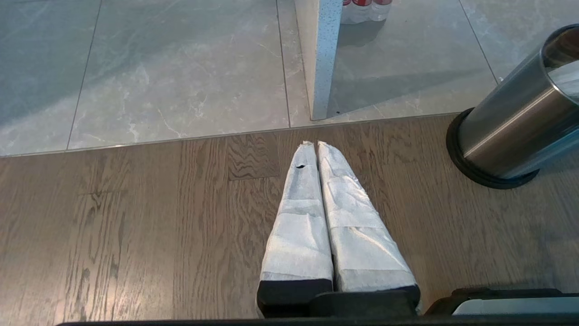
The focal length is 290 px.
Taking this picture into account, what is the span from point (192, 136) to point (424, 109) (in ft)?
2.136

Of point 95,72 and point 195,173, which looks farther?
point 95,72

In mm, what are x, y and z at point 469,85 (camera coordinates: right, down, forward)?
(524, -240, 847)

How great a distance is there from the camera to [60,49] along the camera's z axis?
3.115 feet

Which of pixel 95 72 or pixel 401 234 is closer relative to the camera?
pixel 401 234

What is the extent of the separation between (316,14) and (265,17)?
529mm

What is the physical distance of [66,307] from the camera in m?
0.651

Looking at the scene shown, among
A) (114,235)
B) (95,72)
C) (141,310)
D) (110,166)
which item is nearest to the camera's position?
(141,310)

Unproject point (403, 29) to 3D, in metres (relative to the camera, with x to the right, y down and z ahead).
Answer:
(0.371, -0.450, 0.943)

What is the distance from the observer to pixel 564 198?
715 millimetres

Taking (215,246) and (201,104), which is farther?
(201,104)

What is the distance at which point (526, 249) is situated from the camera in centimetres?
67.2

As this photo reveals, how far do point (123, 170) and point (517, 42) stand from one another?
4.000ft

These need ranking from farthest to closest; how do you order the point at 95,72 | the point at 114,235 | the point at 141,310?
the point at 95,72
the point at 114,235
the point at 141,310

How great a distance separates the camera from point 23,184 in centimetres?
76.6

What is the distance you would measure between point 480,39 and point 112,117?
1.139m

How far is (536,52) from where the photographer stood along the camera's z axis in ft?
1.661

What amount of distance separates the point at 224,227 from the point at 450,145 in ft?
2.010

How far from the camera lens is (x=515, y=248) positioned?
2.206 ft

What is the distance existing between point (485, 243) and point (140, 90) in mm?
1005

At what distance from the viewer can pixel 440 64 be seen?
0.882 metres

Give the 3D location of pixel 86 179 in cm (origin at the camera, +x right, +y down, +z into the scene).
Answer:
(-52.9, 2.7, 76.5)

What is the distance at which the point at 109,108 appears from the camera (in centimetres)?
85.0
